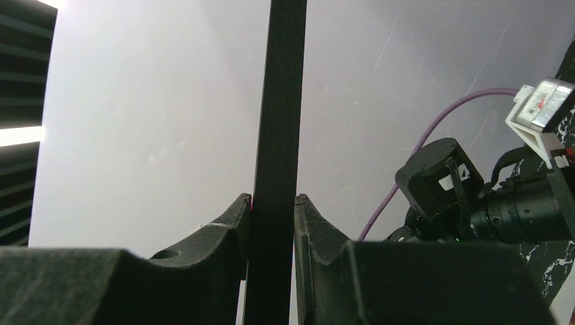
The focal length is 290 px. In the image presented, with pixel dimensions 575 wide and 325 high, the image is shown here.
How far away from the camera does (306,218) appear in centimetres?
10.7

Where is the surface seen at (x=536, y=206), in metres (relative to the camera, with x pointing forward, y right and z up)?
(0.253, 0.216, -0.036)

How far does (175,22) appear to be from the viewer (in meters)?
0.557

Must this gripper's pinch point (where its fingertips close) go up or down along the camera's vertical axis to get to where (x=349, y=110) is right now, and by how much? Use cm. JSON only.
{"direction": "up", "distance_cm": 12.7}

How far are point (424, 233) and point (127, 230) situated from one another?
0.599m

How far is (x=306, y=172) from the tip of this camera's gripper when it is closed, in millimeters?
462

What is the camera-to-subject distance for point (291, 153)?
0.145 m

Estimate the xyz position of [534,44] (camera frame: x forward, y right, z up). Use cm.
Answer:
(55.7, 47.2, 23.2)

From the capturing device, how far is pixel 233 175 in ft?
2.015

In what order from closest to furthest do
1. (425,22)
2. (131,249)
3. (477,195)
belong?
(477,195), (425,22), (131,249)

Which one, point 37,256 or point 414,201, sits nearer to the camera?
point 37,256

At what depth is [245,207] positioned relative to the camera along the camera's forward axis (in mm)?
122

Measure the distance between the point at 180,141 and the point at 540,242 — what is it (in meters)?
0.575

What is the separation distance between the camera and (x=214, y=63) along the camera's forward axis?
22.47 inches

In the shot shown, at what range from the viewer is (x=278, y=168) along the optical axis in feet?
0.471

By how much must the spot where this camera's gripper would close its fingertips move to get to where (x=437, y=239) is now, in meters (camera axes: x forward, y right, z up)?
(0.164, 0.168, -0.062)

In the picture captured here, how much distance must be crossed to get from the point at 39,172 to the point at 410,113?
2.563ft

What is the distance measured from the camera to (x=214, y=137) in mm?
599

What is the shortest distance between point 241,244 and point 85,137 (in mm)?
646

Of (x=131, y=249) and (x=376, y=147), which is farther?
(x=131, y=249)

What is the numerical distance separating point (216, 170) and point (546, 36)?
2.271ft

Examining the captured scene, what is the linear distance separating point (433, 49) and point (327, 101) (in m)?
0.225

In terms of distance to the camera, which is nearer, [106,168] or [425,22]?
[425,22]

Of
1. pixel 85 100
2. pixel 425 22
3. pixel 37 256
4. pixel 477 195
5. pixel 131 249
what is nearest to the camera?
pixel 37 256

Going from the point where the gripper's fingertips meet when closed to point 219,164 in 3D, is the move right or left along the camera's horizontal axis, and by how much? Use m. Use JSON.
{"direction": "left", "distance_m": 0.134}

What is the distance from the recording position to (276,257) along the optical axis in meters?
0.135

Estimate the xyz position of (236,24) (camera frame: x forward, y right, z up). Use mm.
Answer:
(556, -97, 268)
